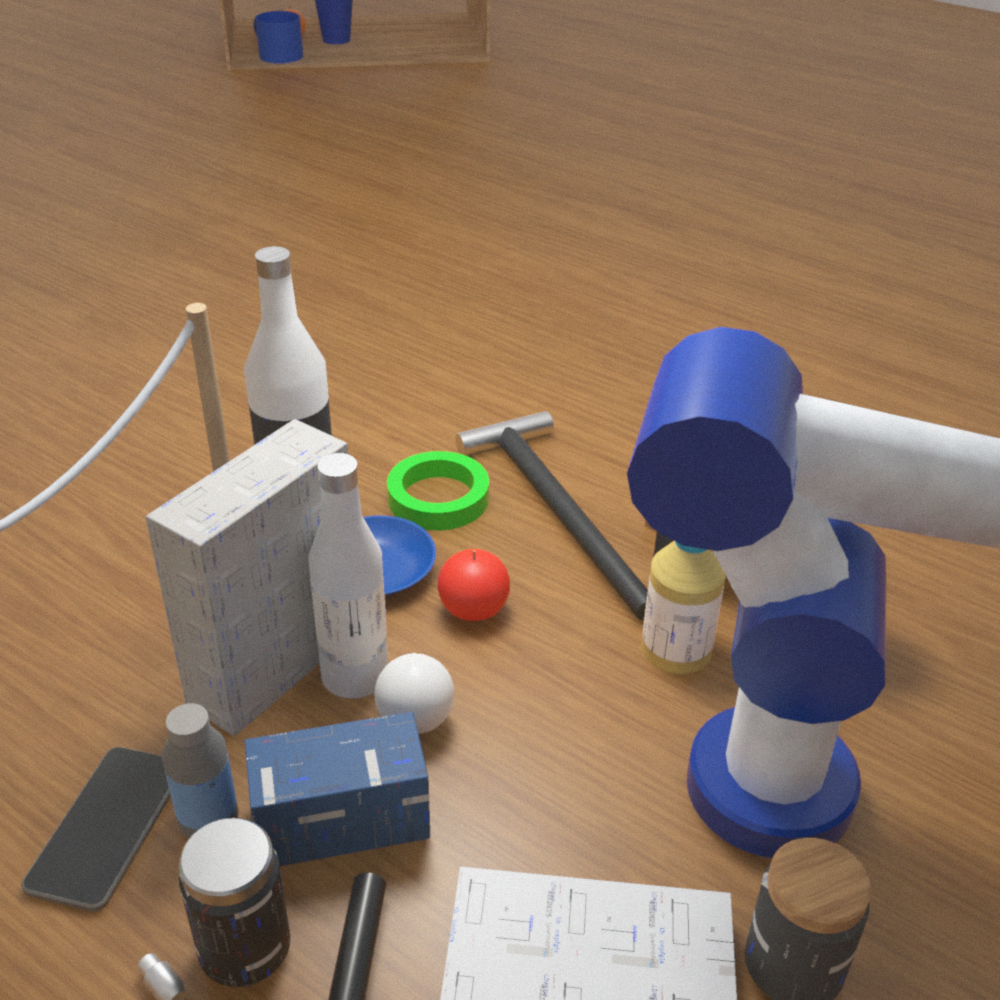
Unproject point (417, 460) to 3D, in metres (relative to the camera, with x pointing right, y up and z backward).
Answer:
(-0.089, 0.042, -1.273)

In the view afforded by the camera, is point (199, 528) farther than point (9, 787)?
No

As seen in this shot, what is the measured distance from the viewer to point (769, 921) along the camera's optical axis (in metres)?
0.781

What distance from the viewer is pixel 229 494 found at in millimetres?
917

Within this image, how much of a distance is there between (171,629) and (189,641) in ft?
0.068

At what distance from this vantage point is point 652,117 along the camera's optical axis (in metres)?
2.162

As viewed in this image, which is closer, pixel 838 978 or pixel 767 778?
pixel 838 978

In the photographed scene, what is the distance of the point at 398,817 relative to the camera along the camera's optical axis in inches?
35.24

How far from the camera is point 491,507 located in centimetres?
124.9

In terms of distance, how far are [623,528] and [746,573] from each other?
441 millimetres

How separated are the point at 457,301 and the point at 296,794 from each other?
2.920 ft

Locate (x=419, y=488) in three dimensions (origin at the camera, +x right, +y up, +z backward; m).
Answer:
(-0.087, 0.012, -1.273)

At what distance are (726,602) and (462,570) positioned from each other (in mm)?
261

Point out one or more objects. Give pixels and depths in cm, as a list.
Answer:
- bottle (347, 586): 95.4 cm
- box (244, 574): 92.6 cm

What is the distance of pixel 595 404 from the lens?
4.620ft

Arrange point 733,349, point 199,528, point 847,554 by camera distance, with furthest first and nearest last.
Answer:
point 199,528 → point 847,554 → point 733,349

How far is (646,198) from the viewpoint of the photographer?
1879 mm

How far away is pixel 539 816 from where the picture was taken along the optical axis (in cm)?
93.9
